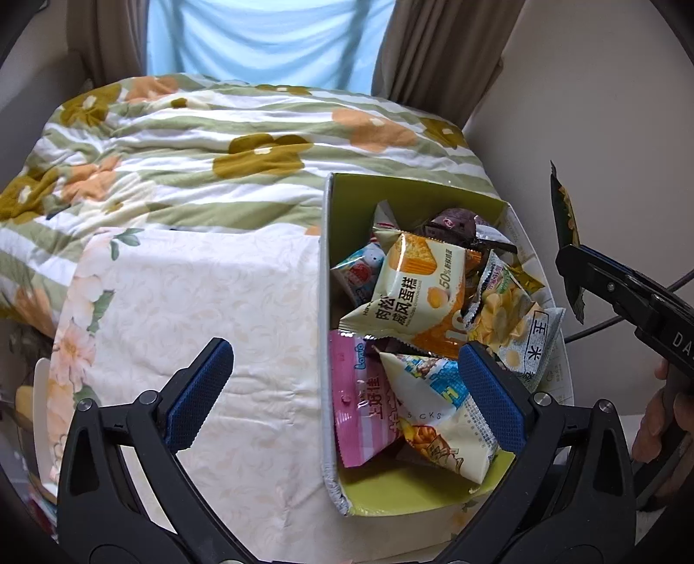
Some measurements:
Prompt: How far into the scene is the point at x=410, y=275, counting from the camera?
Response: Maybe 20.0 cm.

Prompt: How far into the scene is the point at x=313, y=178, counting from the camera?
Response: Maybe 71.9 cm.

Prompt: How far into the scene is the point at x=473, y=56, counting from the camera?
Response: Maybe 87.8 cm.

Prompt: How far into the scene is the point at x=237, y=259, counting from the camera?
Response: Maybe 35.8 cm.

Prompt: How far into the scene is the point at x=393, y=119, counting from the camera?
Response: Maybe 100.8 cm.

